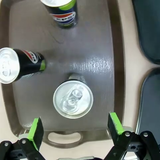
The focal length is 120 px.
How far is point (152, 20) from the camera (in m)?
0.22
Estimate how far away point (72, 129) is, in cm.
29.7
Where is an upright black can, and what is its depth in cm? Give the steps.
Position in the image: (73, 98)
Endpoints: (57, 112), (88, 86)
Apparent size = sqrt((88 - 57)^2 + (112 - 86)^2) = 40 px
Real size: about 5.2 cm
Distance = focal length * real size / apparent size = 120 * 5.2 / 40 = 15.6 cm
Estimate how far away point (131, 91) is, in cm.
26.8
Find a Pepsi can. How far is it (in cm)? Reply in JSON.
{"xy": [62, 11], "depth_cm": 15.1}
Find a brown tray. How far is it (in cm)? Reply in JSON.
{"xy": [102, 53], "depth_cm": 25.3}
